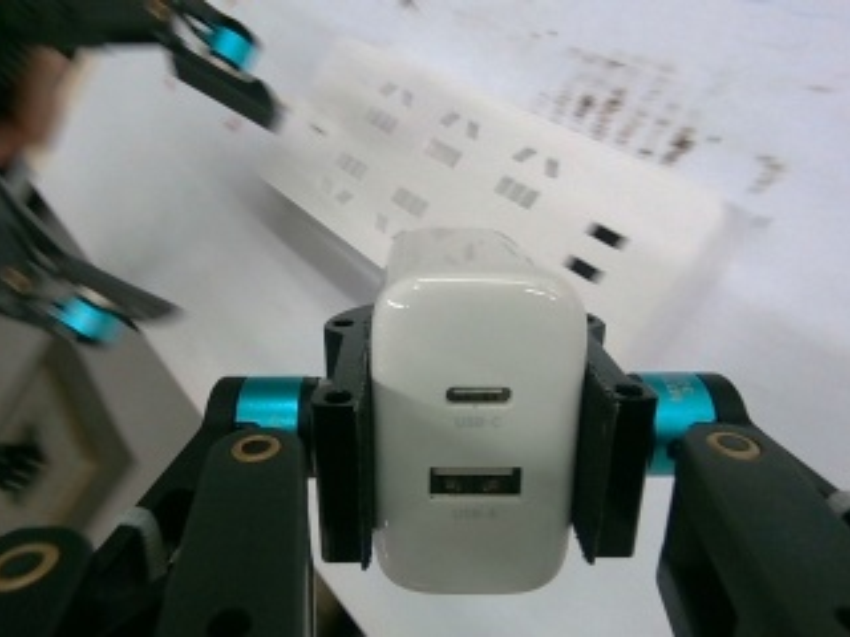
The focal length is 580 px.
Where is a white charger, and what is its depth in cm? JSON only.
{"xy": [479, 325], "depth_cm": 8.2}
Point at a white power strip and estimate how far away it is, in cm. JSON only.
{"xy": [407, 152], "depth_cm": 25.7}
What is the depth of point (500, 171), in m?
0.230
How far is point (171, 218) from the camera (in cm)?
38.8
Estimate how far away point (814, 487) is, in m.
0.063
